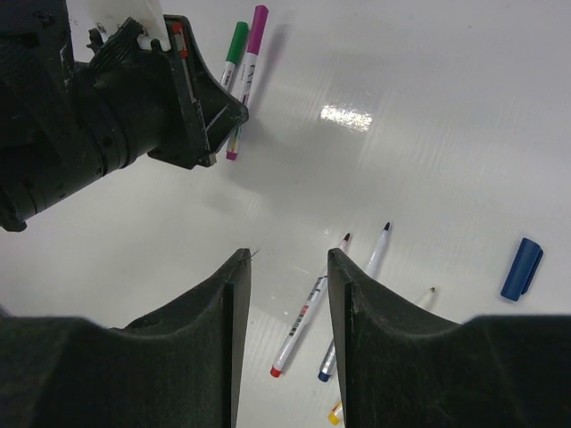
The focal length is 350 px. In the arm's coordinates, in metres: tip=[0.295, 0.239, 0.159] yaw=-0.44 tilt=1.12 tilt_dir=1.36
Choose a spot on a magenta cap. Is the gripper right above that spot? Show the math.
Magenta cap: at (254, 46)
Going straight down, the gripper lands at: (366, 267)
Gap right in the picture ≈ -0.087 m
Gap up in the picture ≈ 0.201 m
Picture right, in the arm's axes = (cos(yaw), sin(yaw)) = (cos(-0.44), sin(-0.44)) = (0.905, -0.426)
Picture up, in the arm's axes = (-sin(yaw), cos(yaw)) = (0.426, 0.905)
Move = gap right × picture right + gap up × picture up = -0.087 × (0.905, -0.426) + 0.201 × (0.426, 0.905) = (0.007, 0.219) m
New position = tip + move = (0.295, 0.239) + (0.007, 0.219) = (0.302, 0.458) m
Length of the move = √(0.007² + 0.219²) = 0.219 m
Lined up (within 0.02 m)? 0.219 ≥ 0.02, so no
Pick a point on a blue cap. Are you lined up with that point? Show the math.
Blue cap: at (530, 253)
Going straight down, the gripper lands at: (366, 267)
Gap right in the picture ≈ 0.110 m
Gap up in the picture ≈ 0.006 m
Picture right, in the arm's axes = (cos(yaw), sin(yaw)) = (cos(-0.44), sin(-0.44)) = (0.905, -0.426)
Picture up, in the arm's axes = (-sin(yaw), cos(yaw)) = (0.426, 0.905)
Move = gap right × picture right + gap up × picture up = 0.110 × (0.905, -0.426) + 0.006 × (0.426, 0.905) = (0.102, -0.041) m
New position = tip + move = (0.295, 0.239) + (0.102, -0.041) = (0.397, 0.198) m
Length of the move = √(0.102² + (-0.041)²) = 0.110 m
Lined up (within 0.02 m)? 0.110 ≥ 0.02, so no
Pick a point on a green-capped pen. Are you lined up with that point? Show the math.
Green-capped pen: at (241, 33)
Going straight down, the gripper lands at: (366, 267)
Gap right in the picture ≈ -0.111 m
Gap up in the picture ≈ 0.233 m
Picture right, in the arm's axes = (cos(yaw), sin(yaw)) = (cos(-0.44), sin(-0.44)) = (0.905, -0.426)
Picture up, in the arm's axes = (-sin(yaw), cos(yaw)) = (0.426, 0.905)
Move = gap right × picture right + gap up × picture up = -0.111 × (0.905, -0.426) + 0.233 × (0.426, 0.905) = (-0.001, 0.258) m
New position = tip + move = (0.295, 0.239) + (-0.001, 0.258) = (0.294, 0.497) m
Length of the move = √((-0.001)² + 0.258²) = 0.258 m
Lined up (within 0.02 m)? 0.258 ≥ 0.02, so no
